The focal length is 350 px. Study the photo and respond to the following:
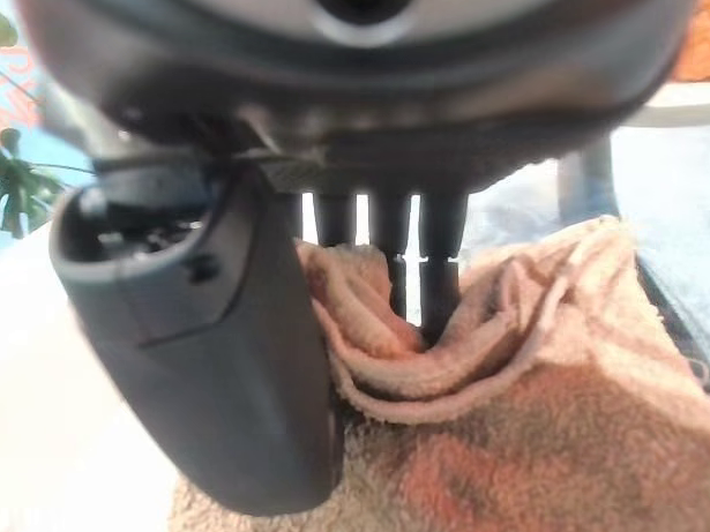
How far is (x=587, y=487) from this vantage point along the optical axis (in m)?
0.080

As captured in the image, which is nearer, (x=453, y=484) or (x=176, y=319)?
(x=176, y=319)

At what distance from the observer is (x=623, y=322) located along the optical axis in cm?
9.8

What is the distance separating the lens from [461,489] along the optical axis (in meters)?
0.079

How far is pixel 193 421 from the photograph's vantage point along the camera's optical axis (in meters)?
0.057

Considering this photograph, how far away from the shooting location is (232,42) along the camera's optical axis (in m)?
0.042

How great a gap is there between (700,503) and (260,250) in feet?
0.366

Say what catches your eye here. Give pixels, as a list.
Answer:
- cloth (546,454)

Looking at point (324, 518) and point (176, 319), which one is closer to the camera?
point (176, 319)

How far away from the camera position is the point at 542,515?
78mm

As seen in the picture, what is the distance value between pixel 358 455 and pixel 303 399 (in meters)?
0.027

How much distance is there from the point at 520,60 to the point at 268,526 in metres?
0.109

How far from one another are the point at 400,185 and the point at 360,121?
0.027m

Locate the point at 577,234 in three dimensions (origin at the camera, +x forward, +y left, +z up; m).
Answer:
(0.109, -0.069, 0.010)

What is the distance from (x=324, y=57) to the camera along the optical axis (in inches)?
1.74

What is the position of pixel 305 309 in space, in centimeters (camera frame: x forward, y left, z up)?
(6.6, 0.9, -0.8)

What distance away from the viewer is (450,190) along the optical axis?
0.264 feet
